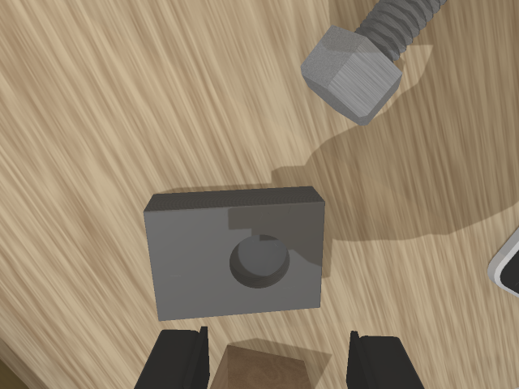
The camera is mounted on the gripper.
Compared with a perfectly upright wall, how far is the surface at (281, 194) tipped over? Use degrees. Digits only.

0

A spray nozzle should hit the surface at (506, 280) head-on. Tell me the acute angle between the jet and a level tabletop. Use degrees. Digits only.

89

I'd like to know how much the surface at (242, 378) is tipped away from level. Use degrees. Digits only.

90

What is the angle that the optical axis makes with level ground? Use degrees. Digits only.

70

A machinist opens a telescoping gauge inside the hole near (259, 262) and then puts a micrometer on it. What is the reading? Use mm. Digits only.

26

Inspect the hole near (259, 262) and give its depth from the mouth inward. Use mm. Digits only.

8

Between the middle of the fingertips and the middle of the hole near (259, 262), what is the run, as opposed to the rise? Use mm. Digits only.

7

